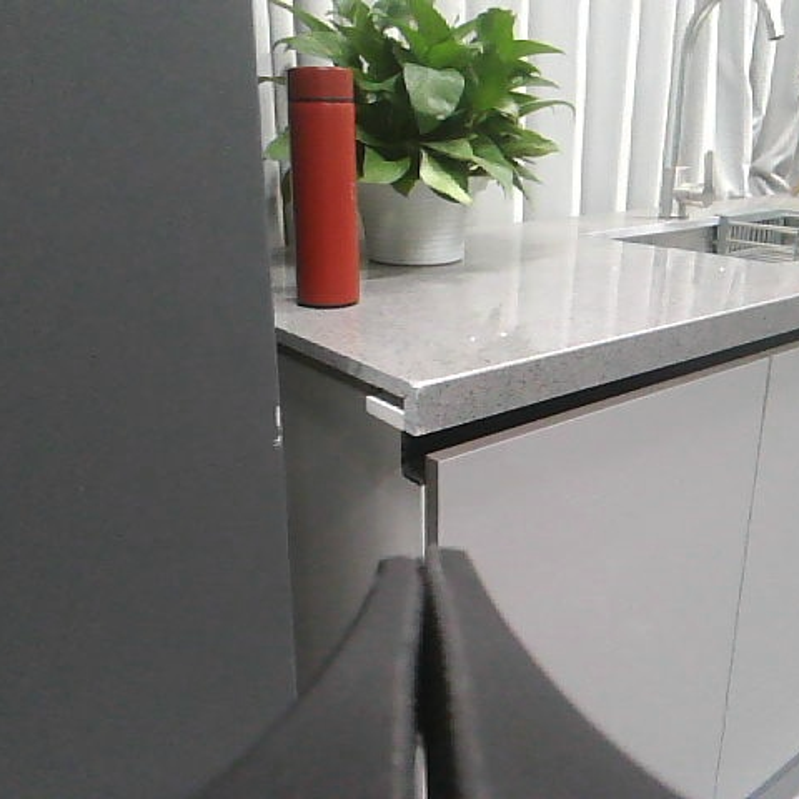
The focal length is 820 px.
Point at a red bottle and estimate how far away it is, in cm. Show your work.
Location: (317, 90)
Edge pixels: (293, 188), (354, 185)
Size in pixels = √((354 - 293)² + (188 - 185)²) = 61 px
Actual size ≈ 6.7 cm
Distance from the camera = focal length × actual size / size in pixels = 820 × 6.7 / 61 = 90.1 cm
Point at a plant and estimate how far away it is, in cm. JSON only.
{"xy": [443, 99], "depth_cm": 102.0}
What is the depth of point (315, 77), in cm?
84.3
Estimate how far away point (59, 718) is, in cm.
46.6
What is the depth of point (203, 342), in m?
0.476
